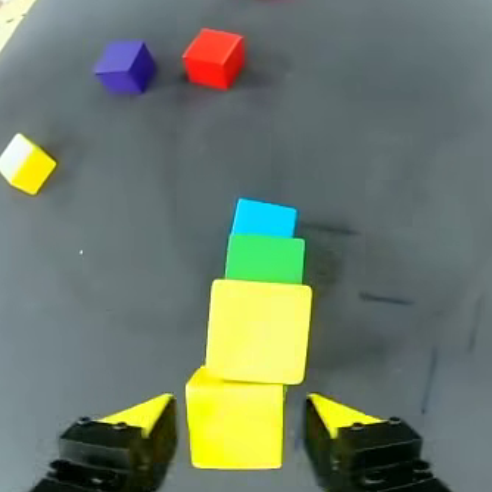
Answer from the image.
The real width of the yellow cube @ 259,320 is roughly 2.9 centimeters.
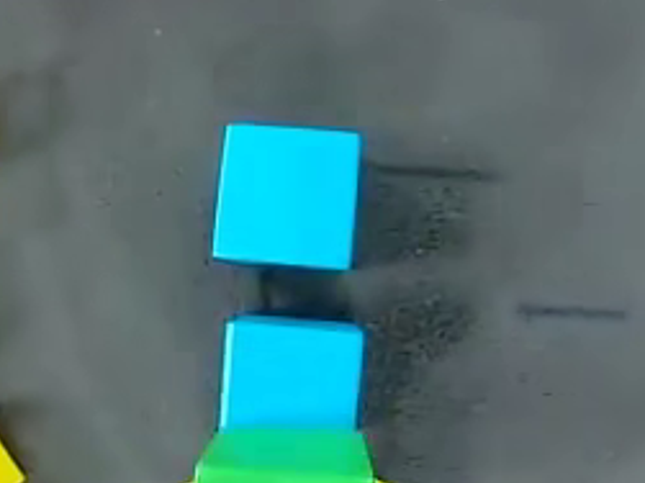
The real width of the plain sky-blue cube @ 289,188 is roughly 2.9 centimeters.
